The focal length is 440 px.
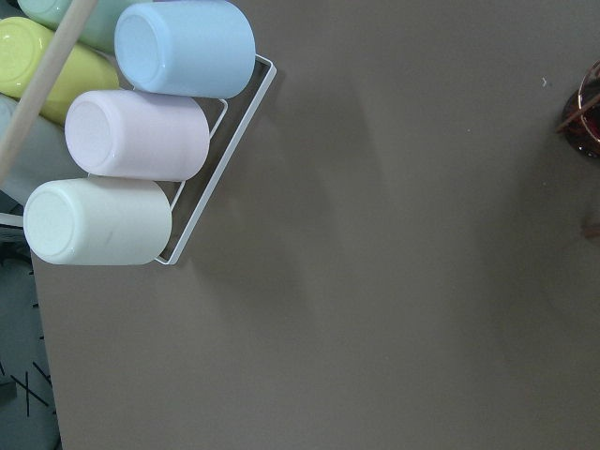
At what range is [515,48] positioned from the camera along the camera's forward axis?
39.0 cm

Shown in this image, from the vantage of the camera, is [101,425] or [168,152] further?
[101,425]

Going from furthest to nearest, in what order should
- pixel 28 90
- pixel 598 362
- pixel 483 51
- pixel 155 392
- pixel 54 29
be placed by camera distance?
pixel 155 392, pixel 483 51, pixel 598 362, pixel 54 29, pixel 28 90

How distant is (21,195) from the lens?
1.179ft

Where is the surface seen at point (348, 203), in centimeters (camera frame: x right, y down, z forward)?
(4.5, -2.2, 41.3)

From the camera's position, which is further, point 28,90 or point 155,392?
point 155,392

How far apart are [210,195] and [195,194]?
0.016 m

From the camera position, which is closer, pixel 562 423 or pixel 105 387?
pixel 562 423

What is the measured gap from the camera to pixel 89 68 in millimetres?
356

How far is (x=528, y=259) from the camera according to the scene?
373 mm

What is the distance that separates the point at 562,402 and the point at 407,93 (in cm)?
29.8

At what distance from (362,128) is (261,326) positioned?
213 millimetres

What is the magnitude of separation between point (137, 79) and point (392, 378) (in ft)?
1.052

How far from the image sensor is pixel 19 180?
1.138ft

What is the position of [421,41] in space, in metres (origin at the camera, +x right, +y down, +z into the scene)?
(0.114, -0.175, 0.410)

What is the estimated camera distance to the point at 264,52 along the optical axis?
44.6 cm

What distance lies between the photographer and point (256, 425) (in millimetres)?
415

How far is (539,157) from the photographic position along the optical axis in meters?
0.377

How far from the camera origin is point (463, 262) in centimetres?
38.5

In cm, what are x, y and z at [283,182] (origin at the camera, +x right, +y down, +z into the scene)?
(-1.7, -4.5, 42.9)

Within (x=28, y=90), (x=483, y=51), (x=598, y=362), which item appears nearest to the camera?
(x=28, y=90)

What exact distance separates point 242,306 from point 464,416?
8.75 inches

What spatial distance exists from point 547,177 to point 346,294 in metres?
0.202
